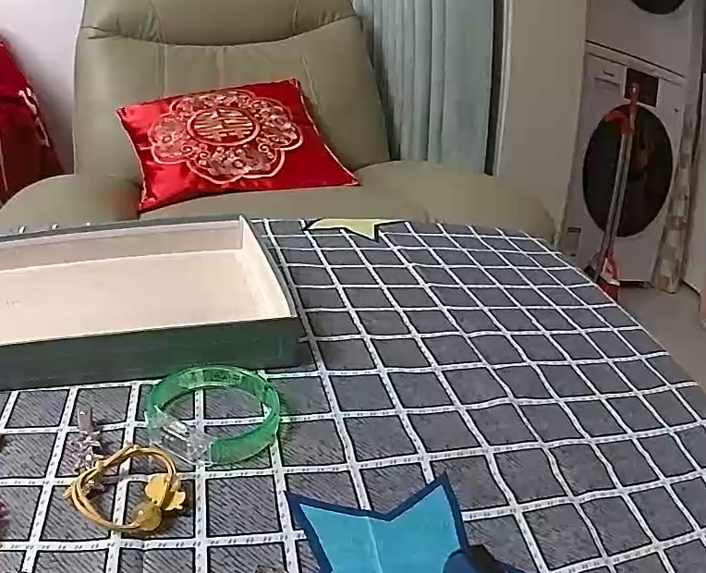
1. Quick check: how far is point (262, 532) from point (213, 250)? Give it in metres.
~0.335 m
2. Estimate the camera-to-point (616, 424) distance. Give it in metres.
~0.347 m
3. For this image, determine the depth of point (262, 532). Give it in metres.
~0.235 m
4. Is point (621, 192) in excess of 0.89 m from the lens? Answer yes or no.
Yes
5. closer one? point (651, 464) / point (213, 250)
Point (651, 464)
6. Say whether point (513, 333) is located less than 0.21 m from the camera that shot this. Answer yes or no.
No
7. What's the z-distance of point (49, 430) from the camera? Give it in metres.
~0.276 m
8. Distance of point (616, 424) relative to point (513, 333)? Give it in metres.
~0.119 m
